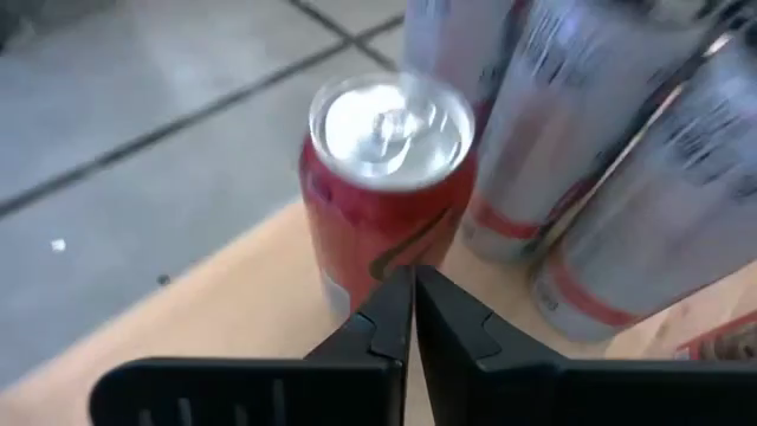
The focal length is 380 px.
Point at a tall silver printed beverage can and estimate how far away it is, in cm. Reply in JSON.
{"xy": [603, 49], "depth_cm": 12.0}
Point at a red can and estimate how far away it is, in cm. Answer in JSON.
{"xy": [387, 161], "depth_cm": 11.3}
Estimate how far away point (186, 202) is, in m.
1.449
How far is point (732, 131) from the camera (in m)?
0.106
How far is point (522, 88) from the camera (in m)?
0.150
